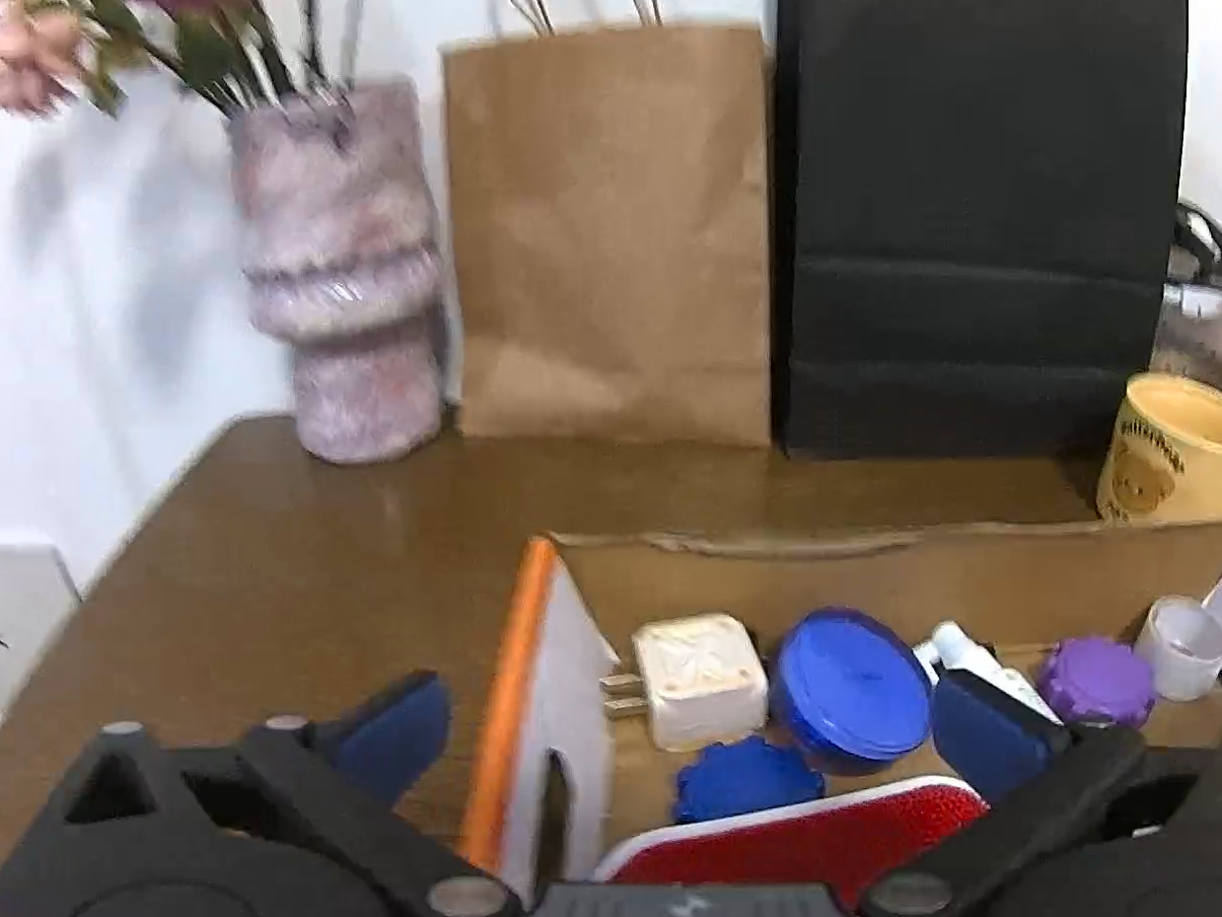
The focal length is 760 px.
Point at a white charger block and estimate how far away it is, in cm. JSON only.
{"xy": [700, 679], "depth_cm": 26.7}
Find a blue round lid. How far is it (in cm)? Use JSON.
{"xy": [855, 692], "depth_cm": 26.6}
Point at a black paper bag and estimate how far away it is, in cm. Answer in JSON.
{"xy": [977, 220], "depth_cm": 39.8}
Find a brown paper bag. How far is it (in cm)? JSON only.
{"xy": [612, 230], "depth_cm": 43.9}
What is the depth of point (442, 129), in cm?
44.6
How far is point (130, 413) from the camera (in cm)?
55.5
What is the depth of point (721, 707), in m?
0.266
